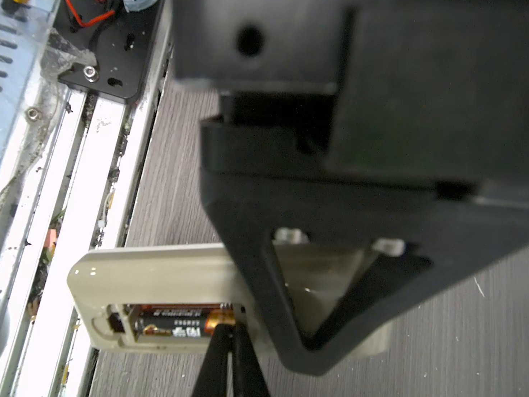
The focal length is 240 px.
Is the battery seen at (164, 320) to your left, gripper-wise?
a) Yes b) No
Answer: a
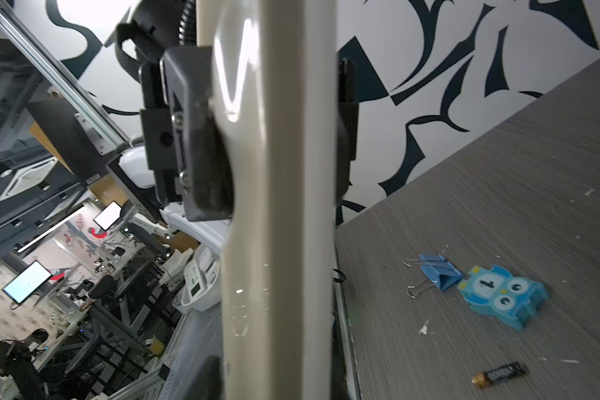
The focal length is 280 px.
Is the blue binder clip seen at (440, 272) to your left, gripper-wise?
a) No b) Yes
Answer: a
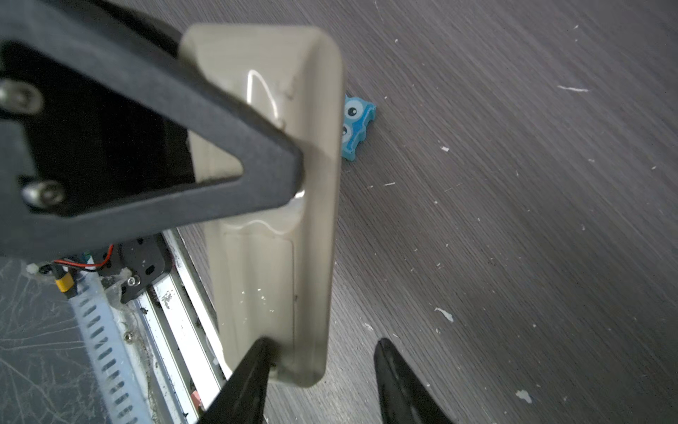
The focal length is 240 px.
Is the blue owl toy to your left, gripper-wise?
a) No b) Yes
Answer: a
